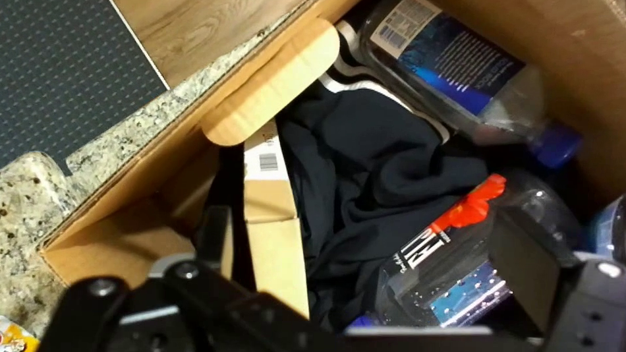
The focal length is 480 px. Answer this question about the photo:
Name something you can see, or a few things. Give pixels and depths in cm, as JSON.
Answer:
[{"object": "smaller box", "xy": [271, 201], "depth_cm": 25.4}]

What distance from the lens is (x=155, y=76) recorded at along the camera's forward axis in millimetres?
1305

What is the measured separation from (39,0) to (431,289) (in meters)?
1.347

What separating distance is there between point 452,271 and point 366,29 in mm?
198

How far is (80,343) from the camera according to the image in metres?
0.087

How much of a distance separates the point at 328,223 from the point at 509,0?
0.207m

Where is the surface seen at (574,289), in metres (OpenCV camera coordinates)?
(0.056, 0.025, 0.110)

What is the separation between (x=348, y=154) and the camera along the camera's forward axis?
0.399 m

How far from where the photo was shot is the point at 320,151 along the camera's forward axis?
415 millimetres

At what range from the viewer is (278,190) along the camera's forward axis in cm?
26.8

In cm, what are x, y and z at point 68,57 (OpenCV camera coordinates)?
(-67.1, -32.8, 128.2)

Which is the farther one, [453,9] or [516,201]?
[453,9]

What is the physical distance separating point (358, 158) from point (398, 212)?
2.17 inches

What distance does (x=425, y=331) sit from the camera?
101 mm

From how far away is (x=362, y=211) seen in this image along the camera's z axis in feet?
1.290

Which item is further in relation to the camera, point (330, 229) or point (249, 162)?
point (330, 229)

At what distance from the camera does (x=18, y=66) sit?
4.178ft
